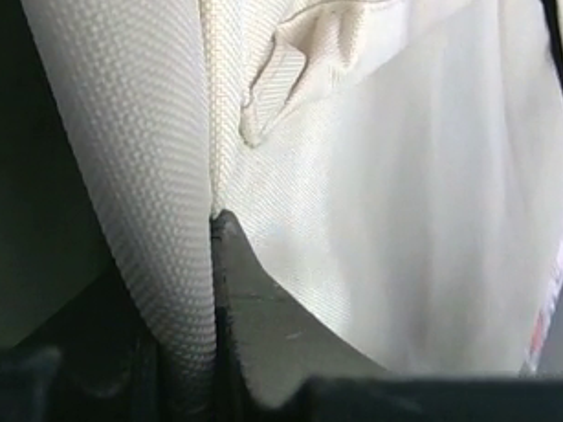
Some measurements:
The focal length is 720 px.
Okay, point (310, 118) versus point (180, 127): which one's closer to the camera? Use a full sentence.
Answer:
Checking point (310, 118) against point (180, 127), the one with less depth is point (180, 127).
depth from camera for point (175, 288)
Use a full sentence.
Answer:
The range from the camera to point (175, 288) is 96 mm.
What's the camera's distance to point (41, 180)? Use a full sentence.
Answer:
In this image, the depth of point (41, 180) is roughly 155 mm.
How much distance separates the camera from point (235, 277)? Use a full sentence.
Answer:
Point (235, 277) sits 106 mm from the camera.
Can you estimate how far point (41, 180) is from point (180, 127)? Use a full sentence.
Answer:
The straight-line distance between point (180, 127) and point (41, 180) is 75 mm.
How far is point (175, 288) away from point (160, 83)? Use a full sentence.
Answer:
Going straight from point (175, 288) to point (160, 83) covers 28 mm.
